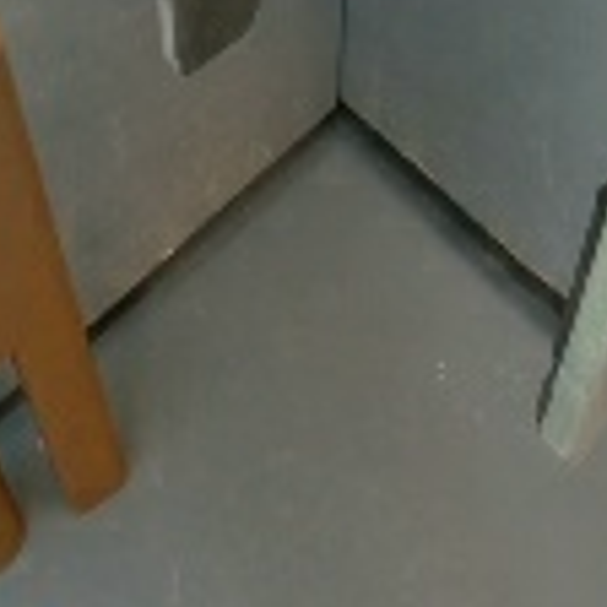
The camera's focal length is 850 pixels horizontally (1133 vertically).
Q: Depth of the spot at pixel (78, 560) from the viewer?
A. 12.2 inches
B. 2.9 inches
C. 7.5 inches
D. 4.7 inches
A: A
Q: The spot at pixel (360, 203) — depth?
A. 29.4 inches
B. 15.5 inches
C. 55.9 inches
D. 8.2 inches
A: B
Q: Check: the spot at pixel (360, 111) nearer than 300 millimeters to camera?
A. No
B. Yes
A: A
